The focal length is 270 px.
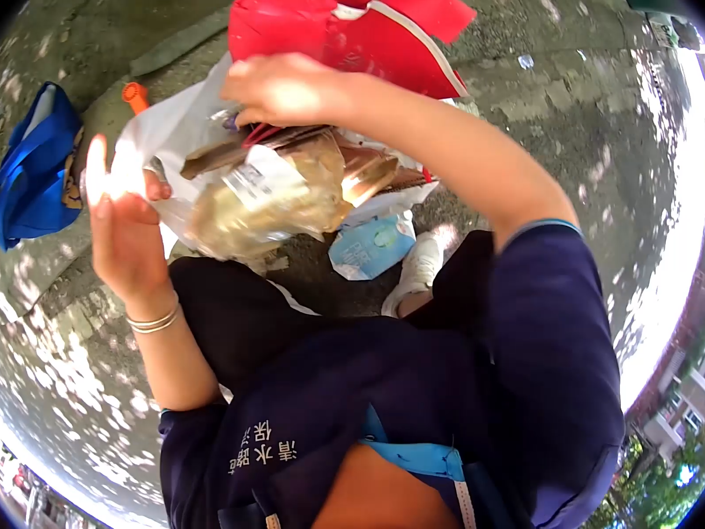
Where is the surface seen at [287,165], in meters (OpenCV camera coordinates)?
(-0.041, -0.063, 0.161)

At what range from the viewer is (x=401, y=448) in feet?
0.493

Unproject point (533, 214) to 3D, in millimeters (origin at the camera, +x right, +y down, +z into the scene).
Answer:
(156, -43, 194)

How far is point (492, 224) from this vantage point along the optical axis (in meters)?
0.201

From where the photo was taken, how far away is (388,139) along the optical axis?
0.702 feet

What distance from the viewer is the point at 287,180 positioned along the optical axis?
6.07 inches

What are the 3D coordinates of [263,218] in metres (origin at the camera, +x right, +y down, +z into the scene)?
(-0.051, -0.026, 0.148)

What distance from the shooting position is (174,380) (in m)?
0.238

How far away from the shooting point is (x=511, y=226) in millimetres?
198

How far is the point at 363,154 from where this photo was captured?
284 millimetres

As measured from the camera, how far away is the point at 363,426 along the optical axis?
196mm

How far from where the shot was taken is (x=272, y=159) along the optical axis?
0.164m
